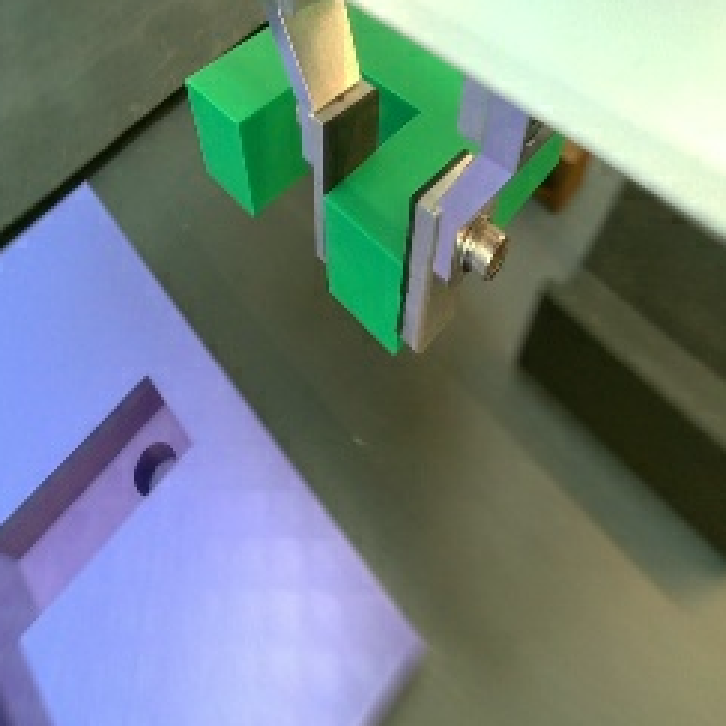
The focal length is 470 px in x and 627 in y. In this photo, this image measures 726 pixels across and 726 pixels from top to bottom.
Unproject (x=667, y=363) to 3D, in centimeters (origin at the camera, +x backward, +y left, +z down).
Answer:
(-23.6, -15.3, 0.0)

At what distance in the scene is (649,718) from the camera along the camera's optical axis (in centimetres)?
18.6

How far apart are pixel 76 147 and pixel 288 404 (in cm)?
20.7

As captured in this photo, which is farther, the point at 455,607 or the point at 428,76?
the point at 455,607

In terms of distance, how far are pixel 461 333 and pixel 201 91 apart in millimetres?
155

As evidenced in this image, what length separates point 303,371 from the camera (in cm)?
25.2

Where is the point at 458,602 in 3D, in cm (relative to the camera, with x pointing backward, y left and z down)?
(-20.5, -4.2, 7.9)

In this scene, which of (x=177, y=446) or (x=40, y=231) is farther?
(x=40, y=231)

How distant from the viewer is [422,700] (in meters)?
0.191

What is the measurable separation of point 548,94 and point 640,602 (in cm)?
19.4

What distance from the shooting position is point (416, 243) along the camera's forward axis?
0.405 feet

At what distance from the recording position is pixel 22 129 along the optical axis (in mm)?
292

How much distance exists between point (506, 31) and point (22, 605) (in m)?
0.222

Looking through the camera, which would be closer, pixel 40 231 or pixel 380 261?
pixel 380 261

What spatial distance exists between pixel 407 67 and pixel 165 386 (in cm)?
13.6

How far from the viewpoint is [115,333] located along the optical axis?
20.2cm

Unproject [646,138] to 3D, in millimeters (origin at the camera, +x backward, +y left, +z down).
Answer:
(-62, -37, -22)

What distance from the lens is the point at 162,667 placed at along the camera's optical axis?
15.1 centimetres

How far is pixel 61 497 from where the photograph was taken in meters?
0.189

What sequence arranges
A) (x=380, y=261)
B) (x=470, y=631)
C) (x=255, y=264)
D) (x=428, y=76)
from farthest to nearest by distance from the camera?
(x=255, y=264) → (x=470, y=631) → (x=428, y=76) → (x=380, y=261)

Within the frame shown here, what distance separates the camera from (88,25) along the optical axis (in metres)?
0.303

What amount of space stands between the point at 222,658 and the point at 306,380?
12.0cm

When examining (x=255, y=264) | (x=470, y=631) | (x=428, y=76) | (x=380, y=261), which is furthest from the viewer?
(x=255, y=264)
